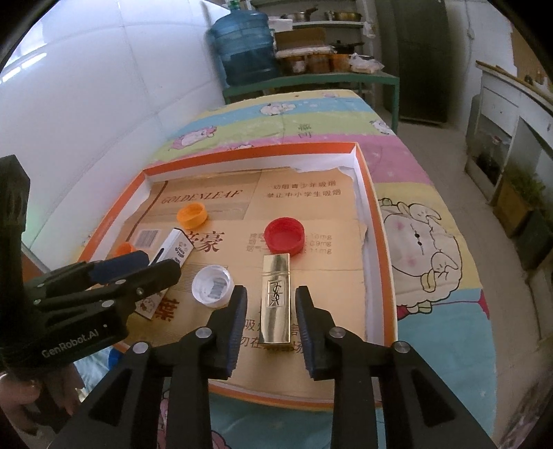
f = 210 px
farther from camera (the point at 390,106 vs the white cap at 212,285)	the point at 390,106
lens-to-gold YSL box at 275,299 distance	12.3 cm
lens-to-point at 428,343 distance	9.8 cm
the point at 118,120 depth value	31.6 cm
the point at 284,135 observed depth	31.8 cm
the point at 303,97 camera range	47.6 cm
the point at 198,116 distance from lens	57.2 cm
